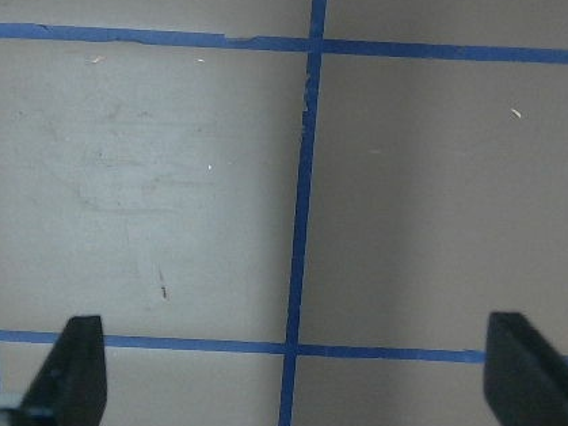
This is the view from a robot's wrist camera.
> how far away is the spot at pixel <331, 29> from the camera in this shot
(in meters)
0.437 m
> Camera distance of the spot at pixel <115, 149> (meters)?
0.459 m
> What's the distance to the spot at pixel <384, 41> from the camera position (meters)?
0.442 m
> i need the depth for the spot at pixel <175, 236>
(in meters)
0.483 m
